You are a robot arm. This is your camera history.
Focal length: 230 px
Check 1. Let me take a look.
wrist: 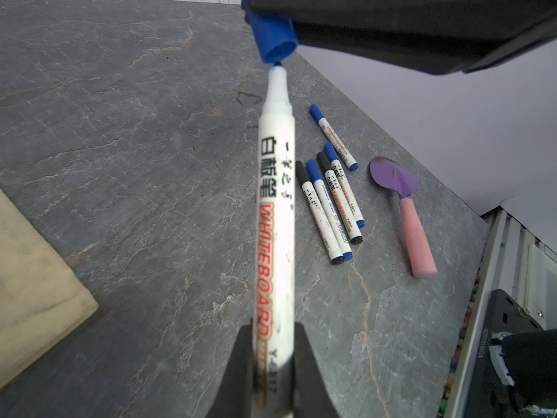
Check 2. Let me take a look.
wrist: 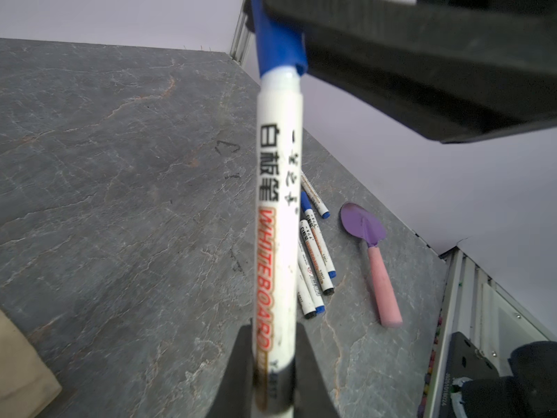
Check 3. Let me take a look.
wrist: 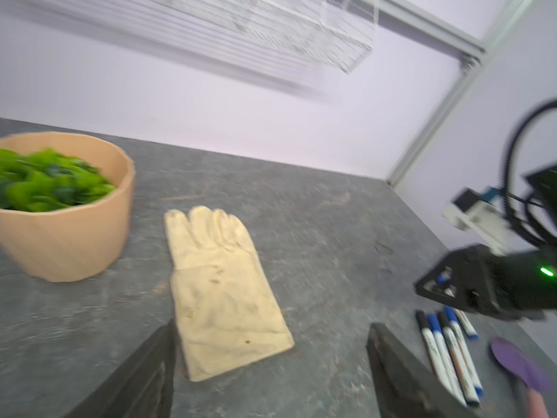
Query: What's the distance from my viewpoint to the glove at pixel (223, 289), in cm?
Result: 32.8 centimeters.
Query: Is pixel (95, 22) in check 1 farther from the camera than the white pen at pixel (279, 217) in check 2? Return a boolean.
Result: True
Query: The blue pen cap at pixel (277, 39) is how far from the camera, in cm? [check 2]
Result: 6.1 centimeters.
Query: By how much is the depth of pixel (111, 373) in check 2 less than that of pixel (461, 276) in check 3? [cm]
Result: 10.3 centimeters.
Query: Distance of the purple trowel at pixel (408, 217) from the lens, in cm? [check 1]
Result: 32.2 centimeters.
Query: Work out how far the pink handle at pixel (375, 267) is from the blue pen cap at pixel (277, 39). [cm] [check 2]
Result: 33.6 centimeters.
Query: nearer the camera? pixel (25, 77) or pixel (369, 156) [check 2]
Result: Pixel (25, 77).
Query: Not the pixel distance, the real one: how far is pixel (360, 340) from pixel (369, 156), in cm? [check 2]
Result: 35.5 centimeters.
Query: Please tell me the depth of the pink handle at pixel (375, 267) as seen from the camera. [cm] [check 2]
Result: 34.3 centimeters.
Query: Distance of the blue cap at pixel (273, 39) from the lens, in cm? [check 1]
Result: 7.8 centimeters.
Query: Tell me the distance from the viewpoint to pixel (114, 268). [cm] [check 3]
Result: 30.0 centimeters.
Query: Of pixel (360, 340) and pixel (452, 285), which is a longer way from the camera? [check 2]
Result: Pixel (452, 285).
